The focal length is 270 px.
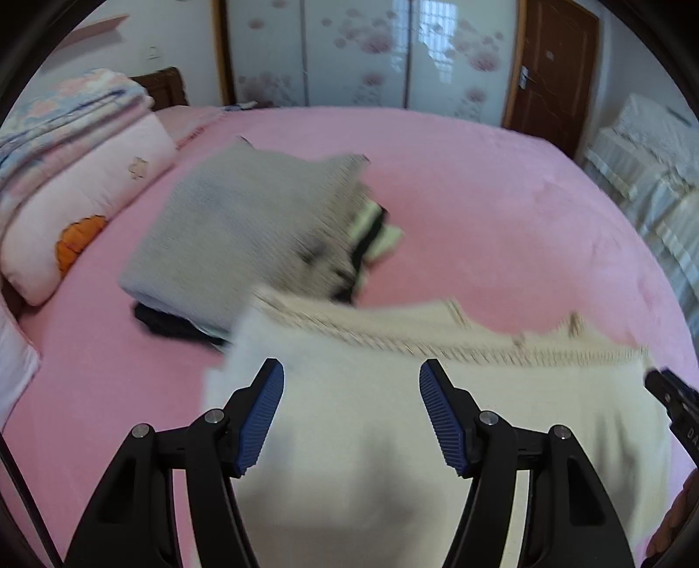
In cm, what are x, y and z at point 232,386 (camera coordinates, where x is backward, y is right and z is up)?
(-19.1, -9.2, -7.1)

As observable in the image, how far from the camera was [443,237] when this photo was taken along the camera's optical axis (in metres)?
0.371

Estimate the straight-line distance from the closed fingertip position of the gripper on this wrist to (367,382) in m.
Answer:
0.088

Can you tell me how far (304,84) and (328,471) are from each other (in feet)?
6.941

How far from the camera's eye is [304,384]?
7.62 inches

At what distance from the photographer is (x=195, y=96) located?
1247 mm

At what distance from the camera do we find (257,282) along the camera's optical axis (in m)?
0.219

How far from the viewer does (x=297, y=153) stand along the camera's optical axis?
2.018ft

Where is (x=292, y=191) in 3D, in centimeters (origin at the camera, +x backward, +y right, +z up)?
(-26.9, -6.0, 11.3)

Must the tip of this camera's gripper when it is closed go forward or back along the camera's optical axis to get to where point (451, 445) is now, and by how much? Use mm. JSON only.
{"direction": "back", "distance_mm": 58}

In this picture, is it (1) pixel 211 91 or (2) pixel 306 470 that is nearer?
(2) pixel 306 470

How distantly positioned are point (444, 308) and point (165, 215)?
0.329 m

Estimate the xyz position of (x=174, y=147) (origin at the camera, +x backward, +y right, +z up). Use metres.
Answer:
(-0.604, -0.536, 0.458)

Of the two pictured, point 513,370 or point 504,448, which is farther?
point 513,370

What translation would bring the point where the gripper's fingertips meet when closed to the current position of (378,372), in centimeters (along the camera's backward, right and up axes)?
(-8.5, 2.5, -2.8)

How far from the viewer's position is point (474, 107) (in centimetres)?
135.9

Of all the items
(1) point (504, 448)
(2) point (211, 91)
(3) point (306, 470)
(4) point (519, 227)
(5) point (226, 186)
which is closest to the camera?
(1) point (504, 448)

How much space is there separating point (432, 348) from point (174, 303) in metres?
0.242

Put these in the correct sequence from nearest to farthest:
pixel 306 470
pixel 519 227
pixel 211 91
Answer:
1. pixel 306 470
2. pixel 519 227
3. pixel 211 91

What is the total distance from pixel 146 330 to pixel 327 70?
1.938 metres

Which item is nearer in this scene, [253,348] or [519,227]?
[253,348]

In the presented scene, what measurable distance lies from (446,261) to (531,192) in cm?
40.9

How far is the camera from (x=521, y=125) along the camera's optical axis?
174.4cm

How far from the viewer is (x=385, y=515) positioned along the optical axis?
0.475 ft

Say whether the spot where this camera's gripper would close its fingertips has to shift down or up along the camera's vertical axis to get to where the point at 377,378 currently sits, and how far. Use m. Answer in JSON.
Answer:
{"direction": "down", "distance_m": 0.032}

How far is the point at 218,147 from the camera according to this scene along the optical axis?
0.731 metres

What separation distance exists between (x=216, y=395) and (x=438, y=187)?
498 mm
